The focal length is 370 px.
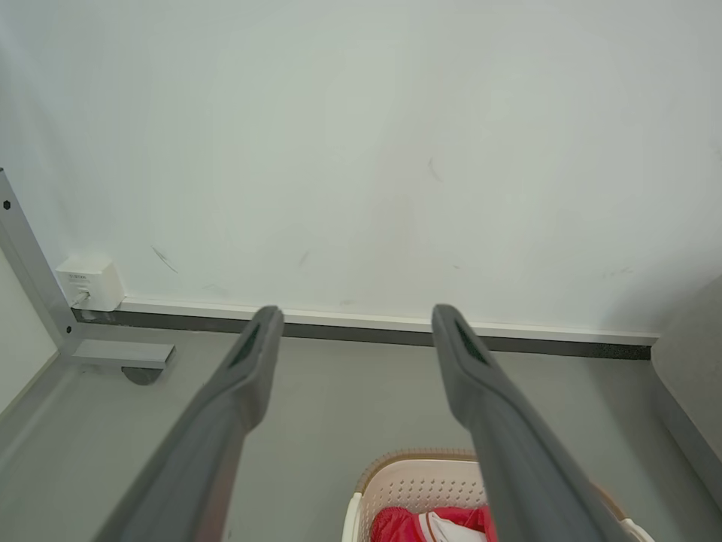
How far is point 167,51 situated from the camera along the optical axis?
0.500 m

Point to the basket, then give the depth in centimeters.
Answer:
[408, 482], 43.6 centimeters

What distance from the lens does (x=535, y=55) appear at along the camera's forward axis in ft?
1.631

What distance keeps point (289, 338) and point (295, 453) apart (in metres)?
0.261

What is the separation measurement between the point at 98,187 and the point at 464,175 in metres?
0.609

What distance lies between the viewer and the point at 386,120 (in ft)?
1.787

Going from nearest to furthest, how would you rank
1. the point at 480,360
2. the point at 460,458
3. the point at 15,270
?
the point at 480,360, the point at 460,458, the point at 15,270

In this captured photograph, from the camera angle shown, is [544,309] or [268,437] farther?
[544,309]

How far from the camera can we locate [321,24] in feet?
1.585

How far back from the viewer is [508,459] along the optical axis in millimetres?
64

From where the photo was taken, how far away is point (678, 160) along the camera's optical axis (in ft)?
1.851

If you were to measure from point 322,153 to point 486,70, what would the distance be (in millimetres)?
256

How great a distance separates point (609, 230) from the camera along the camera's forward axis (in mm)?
632

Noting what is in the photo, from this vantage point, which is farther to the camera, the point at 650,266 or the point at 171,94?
the point at 650,266

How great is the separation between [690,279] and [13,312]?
1.139 meters

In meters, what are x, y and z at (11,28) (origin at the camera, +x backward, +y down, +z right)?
(-0.481, -0.342, -0.491)

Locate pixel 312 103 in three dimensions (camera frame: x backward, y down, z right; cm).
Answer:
(-53.4, -24.1, -7.0)

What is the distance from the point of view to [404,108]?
53.6 centimetres
